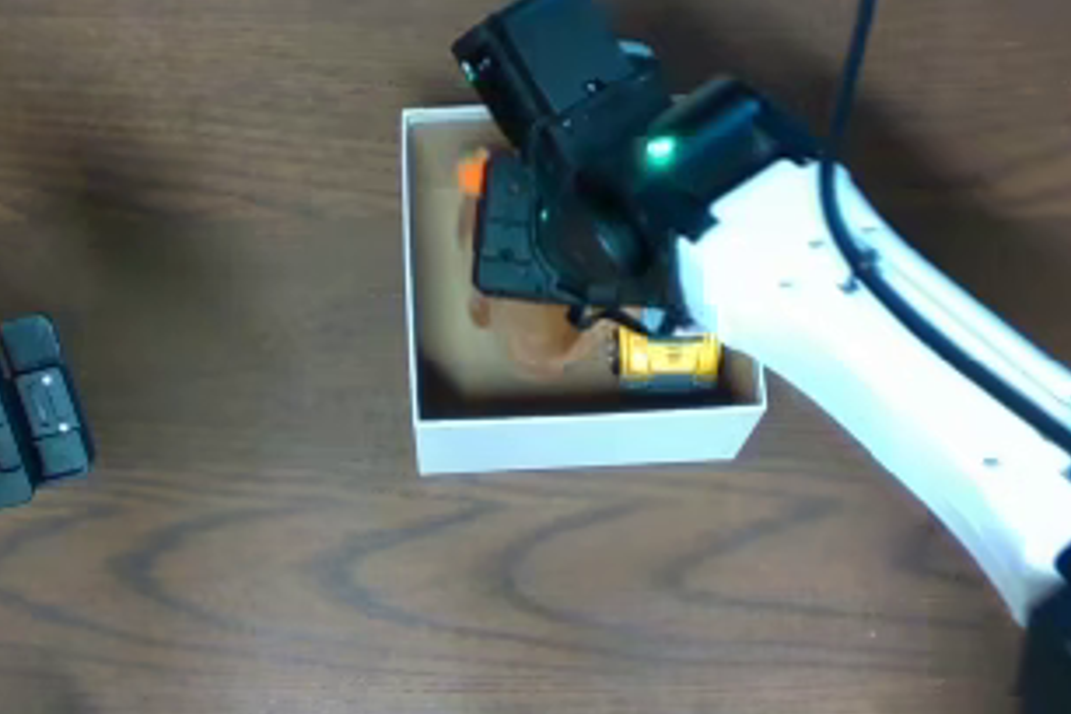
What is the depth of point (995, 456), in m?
0.478
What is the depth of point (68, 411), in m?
0.628
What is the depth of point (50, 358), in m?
0.628
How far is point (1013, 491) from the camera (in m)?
0.469
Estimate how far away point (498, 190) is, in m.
0.756
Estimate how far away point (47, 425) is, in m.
0.629
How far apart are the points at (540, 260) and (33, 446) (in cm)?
25.0
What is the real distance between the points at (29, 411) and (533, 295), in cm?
25.1
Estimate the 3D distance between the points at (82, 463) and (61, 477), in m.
0.010
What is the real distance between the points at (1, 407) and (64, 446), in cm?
3.6
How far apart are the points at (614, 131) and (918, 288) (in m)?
0.158
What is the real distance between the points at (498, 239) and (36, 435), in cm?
24.0
